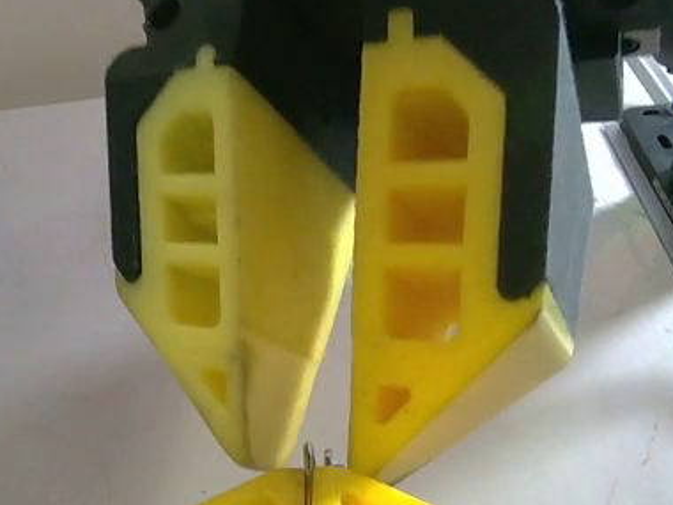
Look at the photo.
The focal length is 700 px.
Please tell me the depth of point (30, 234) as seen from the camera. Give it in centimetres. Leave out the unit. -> 45.8
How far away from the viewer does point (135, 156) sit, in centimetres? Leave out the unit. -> 11.1
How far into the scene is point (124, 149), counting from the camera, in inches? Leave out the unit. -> 4.4
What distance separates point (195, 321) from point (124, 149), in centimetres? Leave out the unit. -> 3.0
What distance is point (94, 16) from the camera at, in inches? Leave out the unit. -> 25.6
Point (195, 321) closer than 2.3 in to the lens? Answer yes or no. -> no
